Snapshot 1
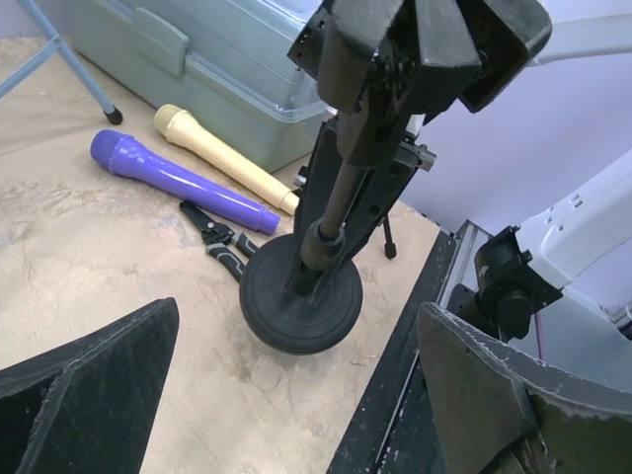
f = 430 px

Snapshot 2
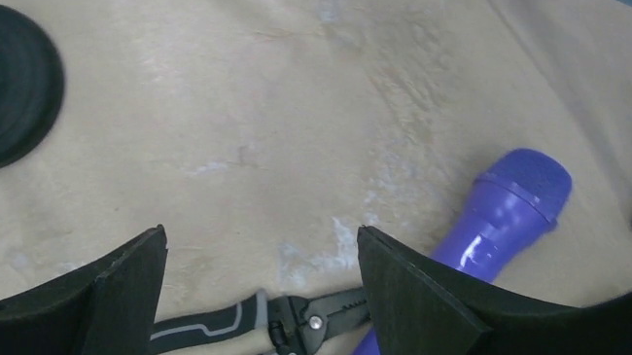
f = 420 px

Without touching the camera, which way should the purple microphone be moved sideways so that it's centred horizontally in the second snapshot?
Left
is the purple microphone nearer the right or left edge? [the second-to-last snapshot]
Left
